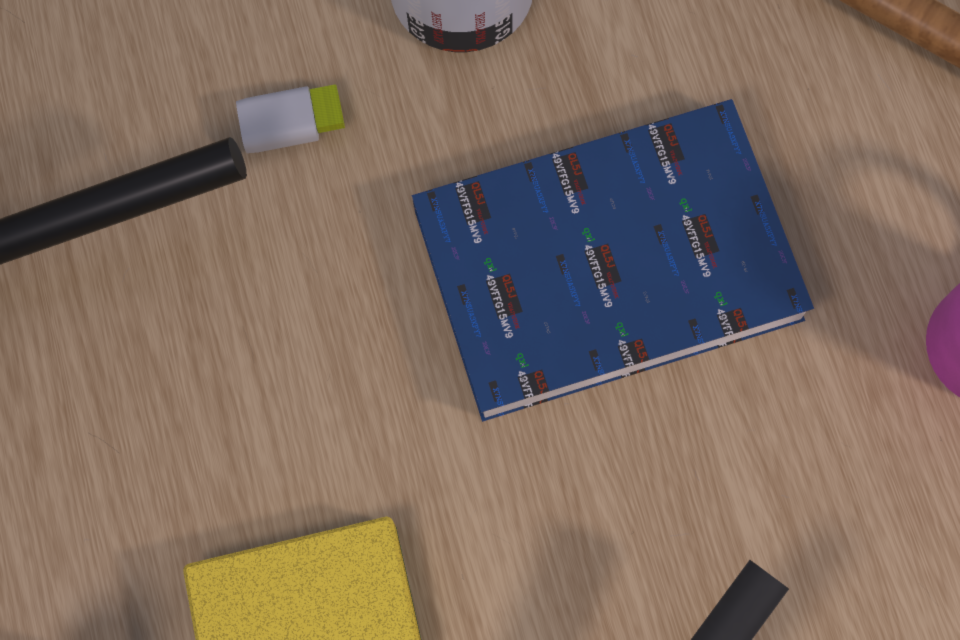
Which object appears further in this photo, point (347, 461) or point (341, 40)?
point (341, 40)

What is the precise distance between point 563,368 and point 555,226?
76mm

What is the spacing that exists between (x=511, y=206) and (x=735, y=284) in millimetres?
122

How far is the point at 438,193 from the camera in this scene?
2.533 feet

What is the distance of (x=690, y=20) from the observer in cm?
82.3

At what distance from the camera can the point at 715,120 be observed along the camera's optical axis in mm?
780

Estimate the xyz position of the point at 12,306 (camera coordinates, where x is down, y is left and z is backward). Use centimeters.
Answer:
(-0.7, 24.9, -78.5)

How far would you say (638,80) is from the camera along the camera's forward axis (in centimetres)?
81.3

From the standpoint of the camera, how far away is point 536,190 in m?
0.771

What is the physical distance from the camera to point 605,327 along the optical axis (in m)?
0.751

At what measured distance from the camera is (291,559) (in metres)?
0.719

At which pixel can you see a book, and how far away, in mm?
(610, 259), 761 mm

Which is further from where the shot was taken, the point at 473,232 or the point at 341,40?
the point at 341,40

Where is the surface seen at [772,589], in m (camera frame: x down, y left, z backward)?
(0.122, -0.132, -0.666)

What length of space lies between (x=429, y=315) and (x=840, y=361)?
216mm

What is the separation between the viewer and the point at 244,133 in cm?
79.1

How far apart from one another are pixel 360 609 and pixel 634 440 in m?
0.165
